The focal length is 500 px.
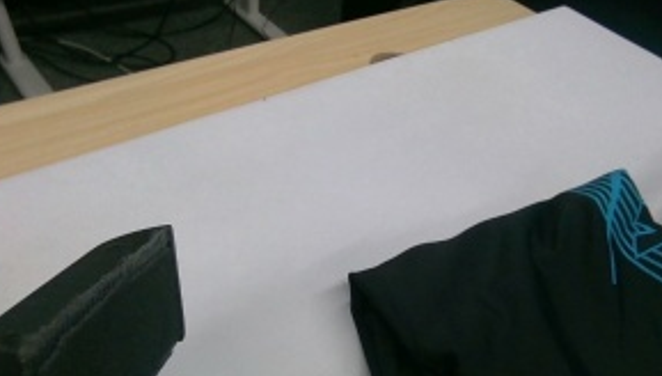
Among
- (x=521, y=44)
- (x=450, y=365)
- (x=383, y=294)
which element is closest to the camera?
(x=450, y=365)

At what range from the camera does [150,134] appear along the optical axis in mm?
347

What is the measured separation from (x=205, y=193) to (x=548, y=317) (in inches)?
7.53

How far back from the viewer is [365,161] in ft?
1.053

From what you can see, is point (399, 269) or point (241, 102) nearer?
point (399, 269)

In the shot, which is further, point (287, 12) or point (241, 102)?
point (287, 12)

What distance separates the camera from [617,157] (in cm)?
35.6

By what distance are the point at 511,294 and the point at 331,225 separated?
10.5 centimetres

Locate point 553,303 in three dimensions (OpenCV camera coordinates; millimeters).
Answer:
(108, 56, 230)

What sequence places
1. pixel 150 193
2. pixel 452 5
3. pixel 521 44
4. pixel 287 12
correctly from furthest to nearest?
pixel 287 12, pixel 452 5, pixel 521 44, pixel 150 193

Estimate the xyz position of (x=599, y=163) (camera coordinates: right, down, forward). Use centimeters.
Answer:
(19.6, -1.8, 34.7)

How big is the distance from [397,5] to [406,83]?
1284 millimetres

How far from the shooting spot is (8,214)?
10.32 inches

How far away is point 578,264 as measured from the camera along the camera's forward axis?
249 mm

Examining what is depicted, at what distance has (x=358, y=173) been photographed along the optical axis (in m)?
0.312

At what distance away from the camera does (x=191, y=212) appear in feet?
0.904

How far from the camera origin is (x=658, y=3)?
854 millimetres

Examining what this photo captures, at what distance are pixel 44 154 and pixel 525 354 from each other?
29.9 cm

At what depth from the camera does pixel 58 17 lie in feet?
5.494

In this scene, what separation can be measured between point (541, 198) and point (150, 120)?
0.887 feet

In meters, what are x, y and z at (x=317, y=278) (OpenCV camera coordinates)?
(-0.007, 0.046, 0.252)

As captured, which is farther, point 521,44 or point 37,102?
point 521,44

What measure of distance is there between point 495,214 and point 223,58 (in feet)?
0.846
